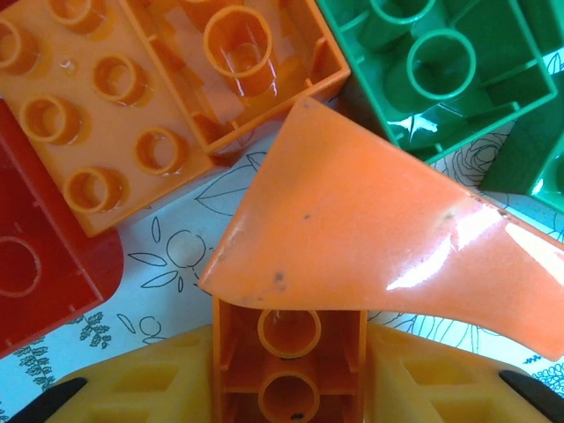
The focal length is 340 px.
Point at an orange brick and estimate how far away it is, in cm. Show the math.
Pixel: (290, 361)
Endpoints: (213, 360), (364, 360)
Size in pixels = 364 - 213 = 151 px
Physical size ~ 3.2 cm
Distance from the camera = focal length * physical size / size in pixels = 340 * 3.2 / 151 = 7.2 cm
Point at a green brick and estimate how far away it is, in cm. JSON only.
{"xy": [432, 71], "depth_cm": 8.1}
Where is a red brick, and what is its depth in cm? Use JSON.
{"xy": [35, 274], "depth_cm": 7.3}
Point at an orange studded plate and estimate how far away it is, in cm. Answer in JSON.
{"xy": [107, 123], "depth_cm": 6.9}
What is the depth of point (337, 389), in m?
0.07
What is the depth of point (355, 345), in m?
0.07
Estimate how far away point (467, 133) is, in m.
0.07
